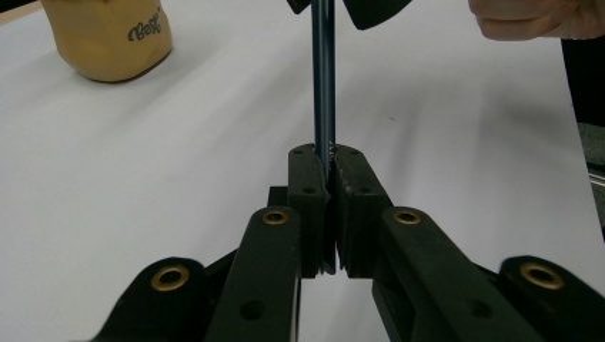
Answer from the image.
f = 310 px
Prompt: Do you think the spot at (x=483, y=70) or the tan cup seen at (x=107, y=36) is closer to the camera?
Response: The tan cup seen at (x=107, y=36)

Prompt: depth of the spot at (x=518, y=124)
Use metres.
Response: 0.220 metres

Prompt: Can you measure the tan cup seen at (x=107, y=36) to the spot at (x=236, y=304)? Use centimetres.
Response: 23.7 centimetres

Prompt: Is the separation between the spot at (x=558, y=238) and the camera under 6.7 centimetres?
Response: Nope

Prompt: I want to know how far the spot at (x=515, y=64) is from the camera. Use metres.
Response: 0.277 metres

